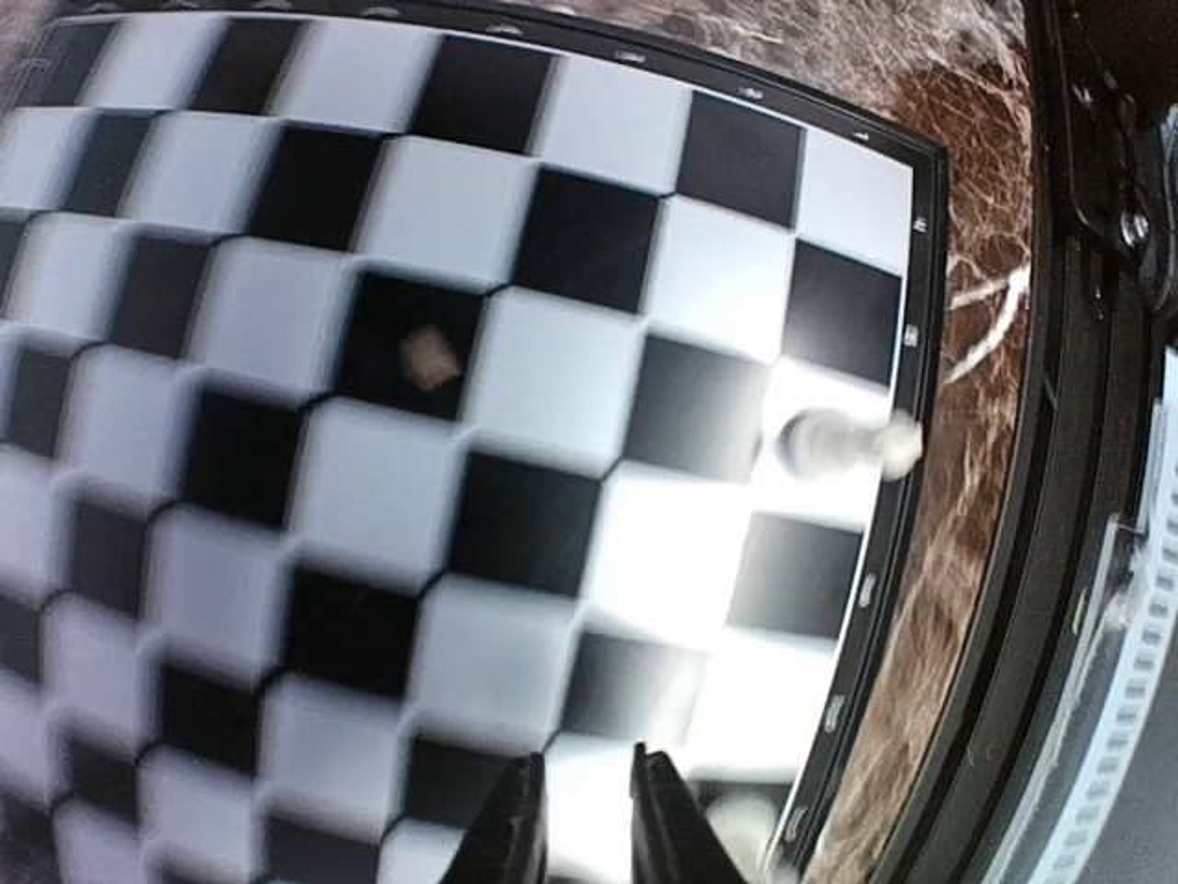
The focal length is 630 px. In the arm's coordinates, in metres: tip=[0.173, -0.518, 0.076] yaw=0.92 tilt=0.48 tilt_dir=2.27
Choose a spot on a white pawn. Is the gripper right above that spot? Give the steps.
White pawn: pixel (823, 442)
Going straight down, the gripper lands at: (567, 702)
Error right in the image ~ 0.055 m
Error up in the image ~ 0.055 m
Image right, in the arm's axes = (cos(yaw), sin(yaw)) = (cos(0.92), sin(0.92)) = (0.606, 0.796)
Image up, in the arm's axes = (-sin(yaw), cos(yaw)) = (-0.796, 0.606)
Move = error right * image right + error up * image up = 0.055 * (0.606, 0.796) + 0.055 * (-0.796, 0.606) = (-0.010, 0.077) m
New position = tip + move = (0.173, -0.518) + (-0.010, 0.077) = (0.163, -0.441) m
Distance to move = sqrt((-0.010)**2 + 0.077**2) = 0.078 m
Lined up (within 0.02 m)? 0.078 >= 0.02, so no
